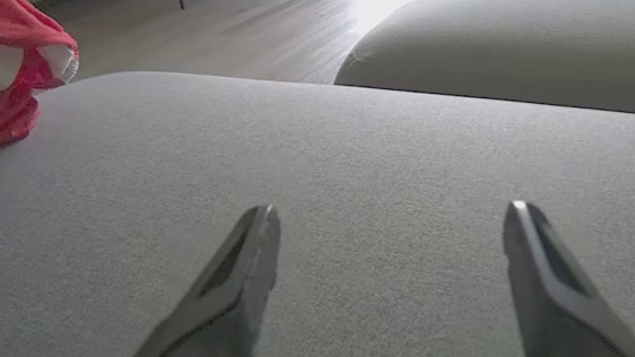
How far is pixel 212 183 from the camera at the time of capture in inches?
13.19

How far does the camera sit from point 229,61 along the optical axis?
1.751 metres

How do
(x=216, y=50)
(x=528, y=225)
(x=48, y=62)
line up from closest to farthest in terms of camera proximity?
(x=528, y=225) → (x=48, y=62) → (x=216, y=50)

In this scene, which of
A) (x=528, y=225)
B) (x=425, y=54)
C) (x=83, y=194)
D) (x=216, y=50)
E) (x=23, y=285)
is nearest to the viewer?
(x=528, y=225)

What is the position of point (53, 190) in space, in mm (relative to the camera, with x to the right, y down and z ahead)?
(-161, 7, 361)

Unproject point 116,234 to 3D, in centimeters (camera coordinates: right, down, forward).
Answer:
(-10.5, 2.9, 30.7)

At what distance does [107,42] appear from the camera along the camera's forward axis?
6.843ft

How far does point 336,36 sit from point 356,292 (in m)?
1.682

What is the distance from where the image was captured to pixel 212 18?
7.273ft

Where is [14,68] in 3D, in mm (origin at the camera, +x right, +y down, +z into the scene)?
(-207, -76, 404)

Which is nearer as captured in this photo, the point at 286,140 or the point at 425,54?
the point at 286,140

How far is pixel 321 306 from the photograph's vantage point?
0.234 metres

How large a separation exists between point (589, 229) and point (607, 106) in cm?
32.5

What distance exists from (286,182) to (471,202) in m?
0.107

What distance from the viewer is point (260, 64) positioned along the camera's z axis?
1.681m

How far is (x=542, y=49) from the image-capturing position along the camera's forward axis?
556mm

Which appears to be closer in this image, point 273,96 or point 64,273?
point 64,273

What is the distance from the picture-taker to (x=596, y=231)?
0.798 ft

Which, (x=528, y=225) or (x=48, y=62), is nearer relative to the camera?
(x=528, y=225)

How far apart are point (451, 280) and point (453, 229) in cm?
3.6

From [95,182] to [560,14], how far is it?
51.0 cm

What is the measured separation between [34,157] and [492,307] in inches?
13.20

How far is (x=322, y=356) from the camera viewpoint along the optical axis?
0.698ft
